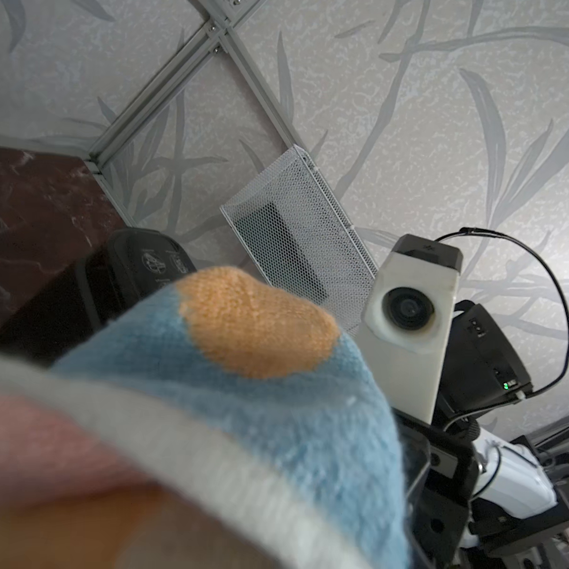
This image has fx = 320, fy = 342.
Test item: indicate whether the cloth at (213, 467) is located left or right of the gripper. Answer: Left
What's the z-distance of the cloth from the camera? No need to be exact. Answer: ~0.05 meters
